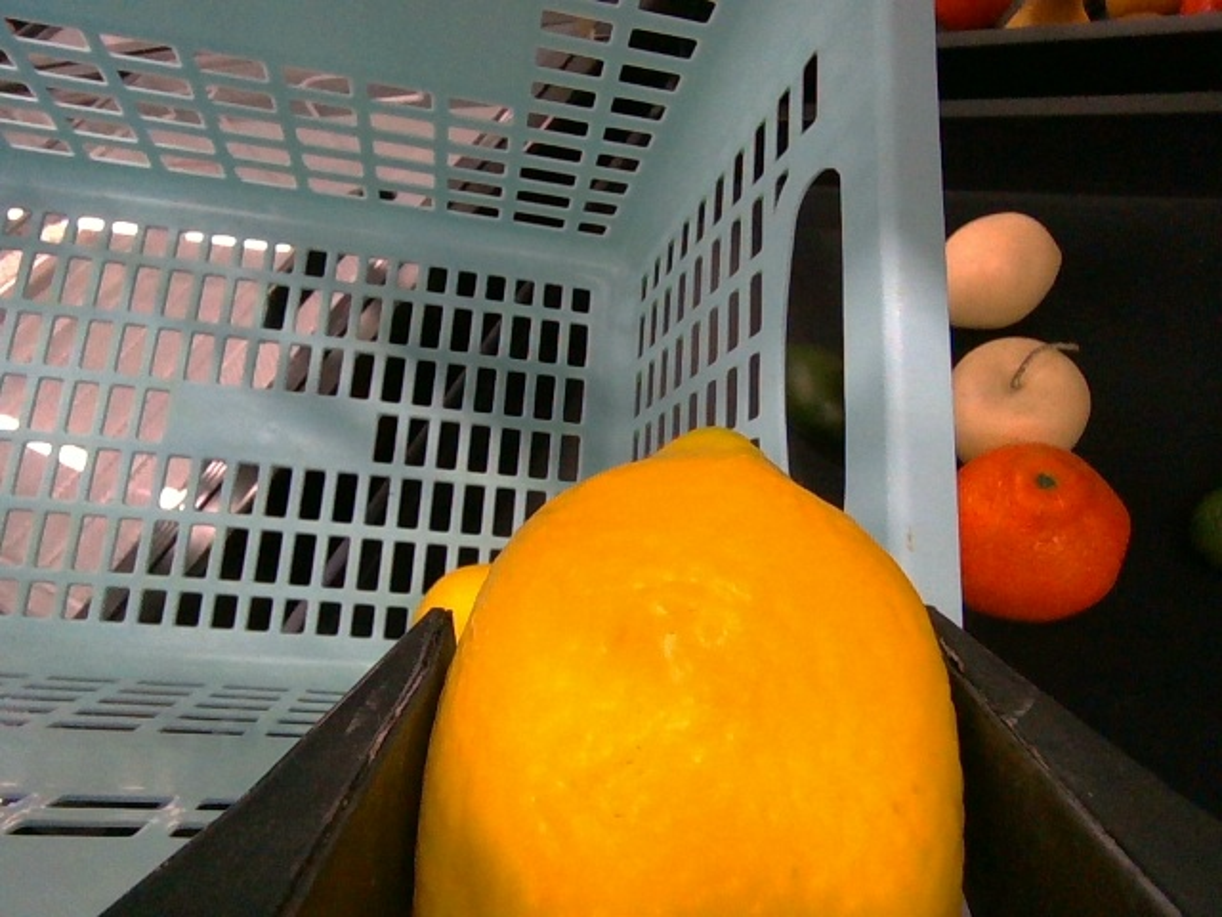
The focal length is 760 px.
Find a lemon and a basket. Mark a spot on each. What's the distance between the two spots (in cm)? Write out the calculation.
Lemon: pixel (697, 715), depth ~ 6.5 cm
Basket: pixel (371, 272), depth ~ 34.0 cm
Difference across the image ~ 15.8 cm
Depth difference = 34.0 - 6.5 = 27.5 cm
Distance = sqrt(difference across the image**2 + depth difference**2) = sqrt(15.8**2 + 27.5**2) = 31.7 cm
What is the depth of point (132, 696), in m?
0.265
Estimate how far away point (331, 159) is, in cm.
31.7
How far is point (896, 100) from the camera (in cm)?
18.3
